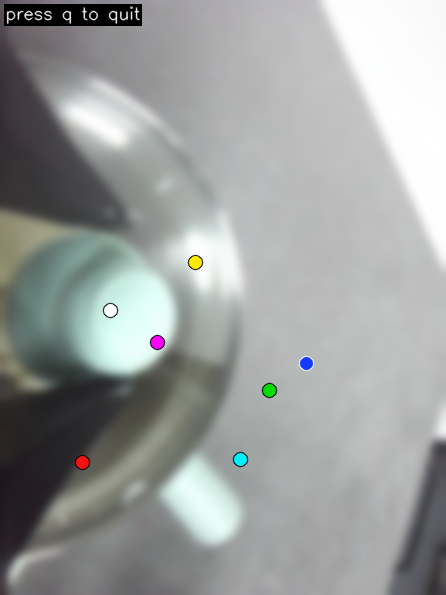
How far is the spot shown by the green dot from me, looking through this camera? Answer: 424 mm
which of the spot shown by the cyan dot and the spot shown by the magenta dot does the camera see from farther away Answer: the spot shown by the cyan dot
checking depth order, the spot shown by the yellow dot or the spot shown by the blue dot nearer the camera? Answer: the spot shown by the yellow dot
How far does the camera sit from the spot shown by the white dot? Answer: 104 mm
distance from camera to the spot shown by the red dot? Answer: 178 mm
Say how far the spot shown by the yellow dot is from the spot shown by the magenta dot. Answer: 88 mm
